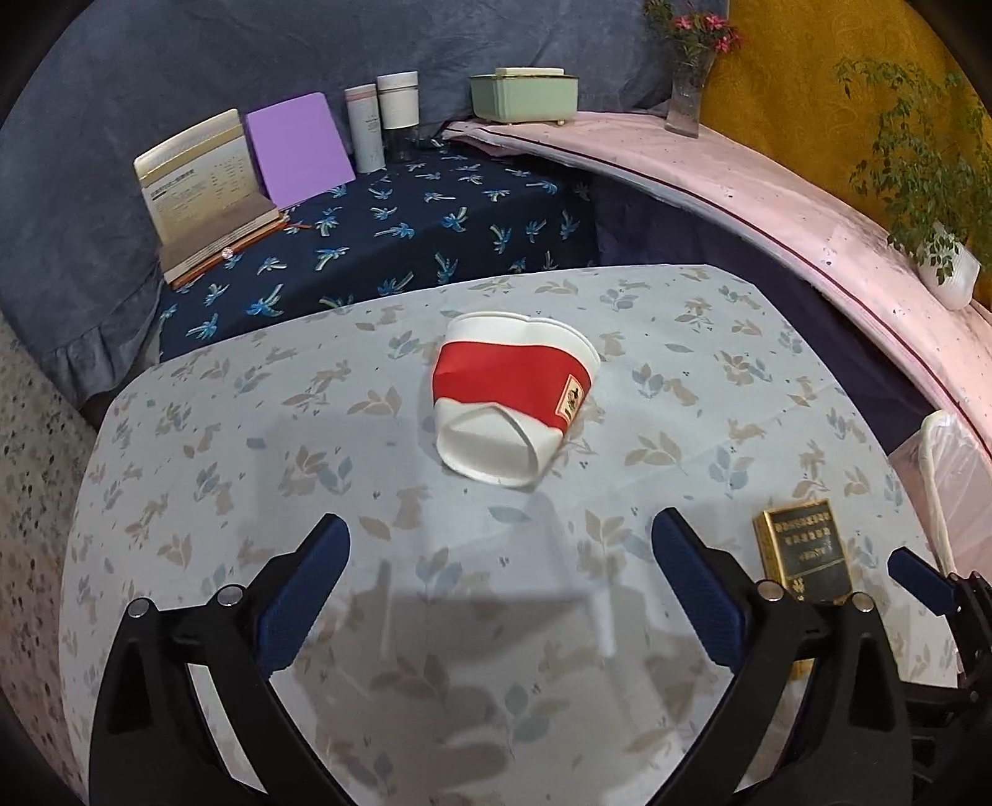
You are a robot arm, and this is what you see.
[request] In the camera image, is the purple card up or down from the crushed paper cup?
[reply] Up.
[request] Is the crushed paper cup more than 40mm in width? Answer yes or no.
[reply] Yes.
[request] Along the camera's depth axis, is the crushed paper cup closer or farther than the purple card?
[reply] Closer.
